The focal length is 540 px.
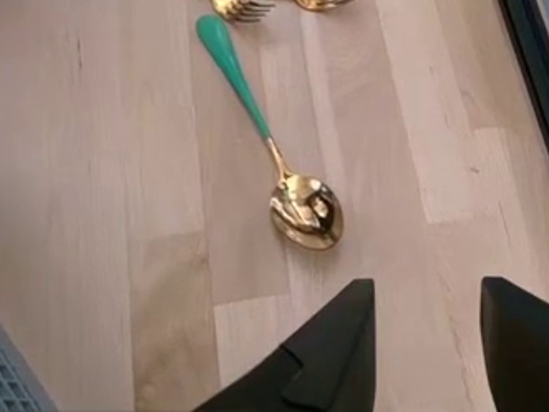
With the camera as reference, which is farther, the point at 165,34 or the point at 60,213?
the point at 165,34

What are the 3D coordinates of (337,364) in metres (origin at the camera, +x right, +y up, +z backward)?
(0.008, -0.021, -0.070)

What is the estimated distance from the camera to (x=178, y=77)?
0.393 metres

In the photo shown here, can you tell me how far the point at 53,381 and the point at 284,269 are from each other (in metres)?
0.141

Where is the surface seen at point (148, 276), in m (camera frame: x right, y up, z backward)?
(-0.073, -0.042, -0.342)

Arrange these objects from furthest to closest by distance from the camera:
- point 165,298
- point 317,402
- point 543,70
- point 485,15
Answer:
point 485,15 → point 543,70 → point 165,298 → point 317,402

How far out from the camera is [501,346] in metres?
0.085

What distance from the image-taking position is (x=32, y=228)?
357mm

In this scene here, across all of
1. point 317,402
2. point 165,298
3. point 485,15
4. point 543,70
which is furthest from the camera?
point 485,15

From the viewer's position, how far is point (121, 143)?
1.233ft

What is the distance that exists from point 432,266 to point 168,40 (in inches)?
9.60

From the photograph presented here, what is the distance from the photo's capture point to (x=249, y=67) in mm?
394

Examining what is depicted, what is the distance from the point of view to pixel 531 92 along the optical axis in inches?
14.65

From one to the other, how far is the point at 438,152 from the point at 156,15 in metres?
0.226

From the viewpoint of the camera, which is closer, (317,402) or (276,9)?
(317,402)

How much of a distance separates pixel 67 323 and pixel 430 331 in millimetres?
213

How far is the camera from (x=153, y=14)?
414 mm

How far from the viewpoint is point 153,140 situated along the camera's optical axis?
376 millimetres

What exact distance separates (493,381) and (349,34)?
0.350 meters

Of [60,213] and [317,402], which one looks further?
[60,213]

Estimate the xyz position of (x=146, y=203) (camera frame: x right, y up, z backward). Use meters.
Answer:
(-0.078, 0.001, -0.359)

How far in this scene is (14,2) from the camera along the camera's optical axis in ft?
1.384

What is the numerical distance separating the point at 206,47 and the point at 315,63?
78mm
